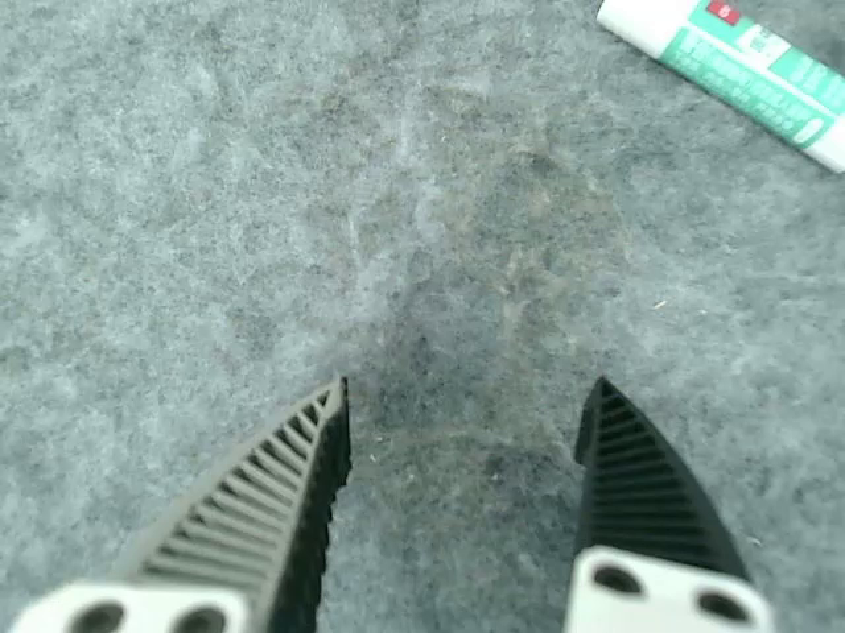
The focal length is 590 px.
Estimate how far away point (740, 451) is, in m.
0.136
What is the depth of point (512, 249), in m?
0.147
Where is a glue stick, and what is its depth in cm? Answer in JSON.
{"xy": [740, 73], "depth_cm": 14.6}
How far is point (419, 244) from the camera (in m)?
0.148
